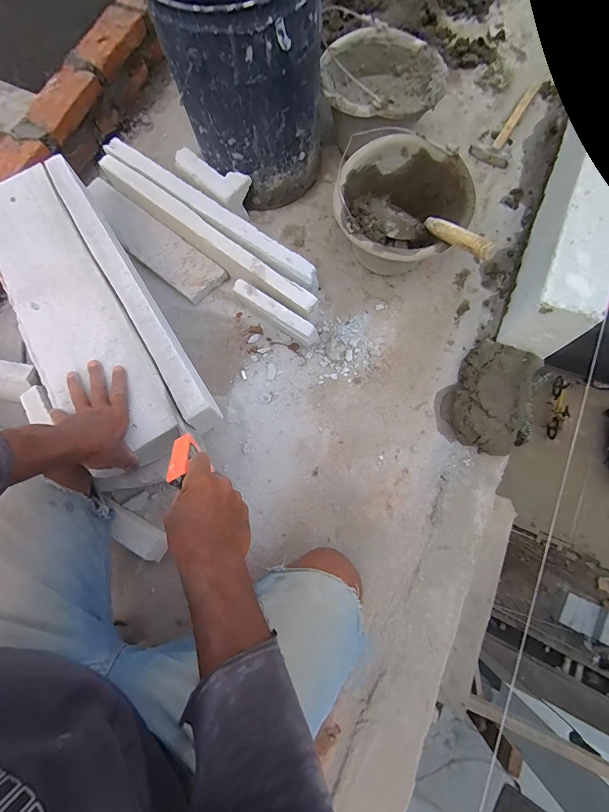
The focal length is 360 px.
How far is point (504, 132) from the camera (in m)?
0.861
